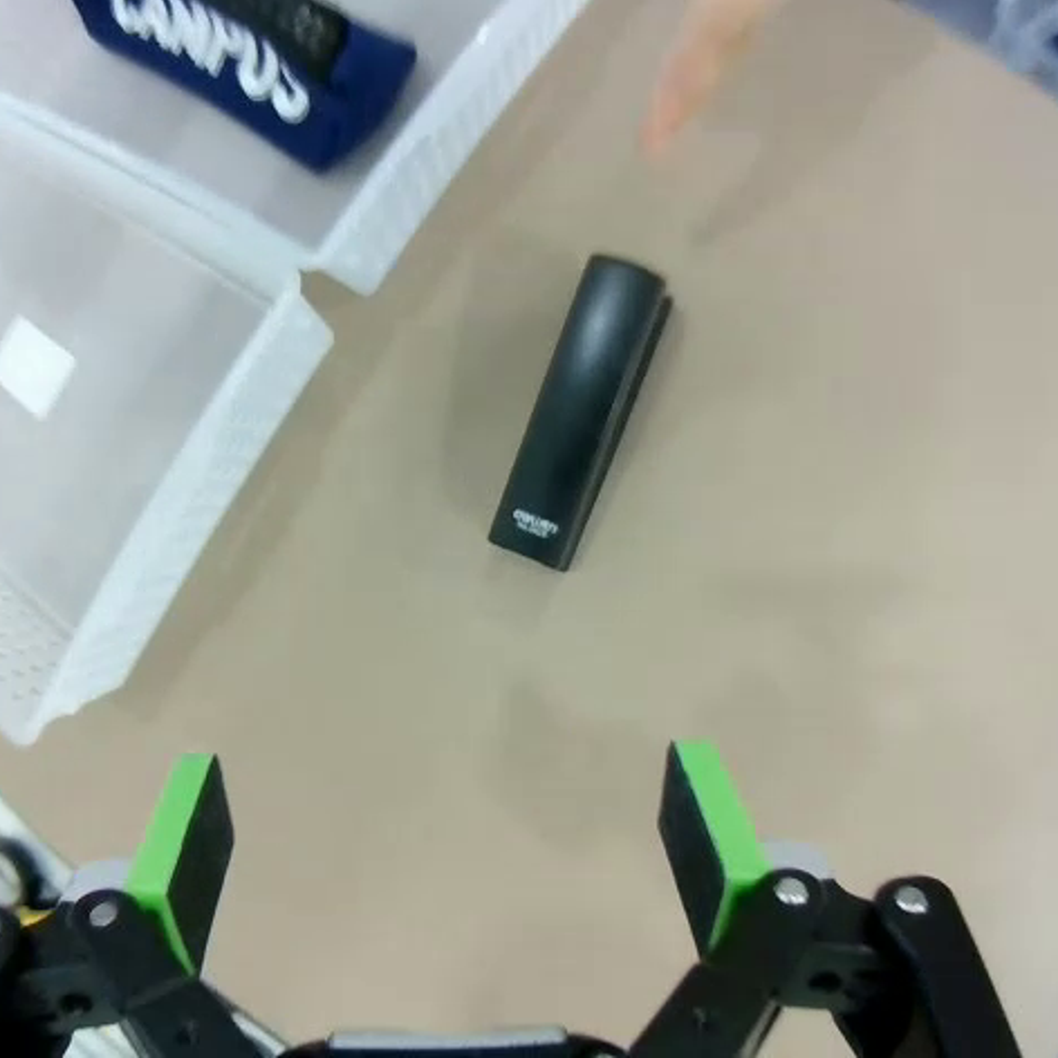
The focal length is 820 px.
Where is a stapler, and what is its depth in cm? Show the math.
Pixel: (581, 413)
Edge pixels: (530, 558), (636, 263)
Size in pixels = sqrt((636 - 530)^2 + (558 - 263)^2) = 313 px
Actual size: about 11.0 cm
Depth = focal length * actual size / size in pixels = 820 * 11.0 / 313 = 28.8 cm
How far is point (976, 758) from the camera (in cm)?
28.0
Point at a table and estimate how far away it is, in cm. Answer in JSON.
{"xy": [882, 543], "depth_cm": 29.2}
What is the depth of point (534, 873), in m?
0.319
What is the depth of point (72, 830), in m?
0.369
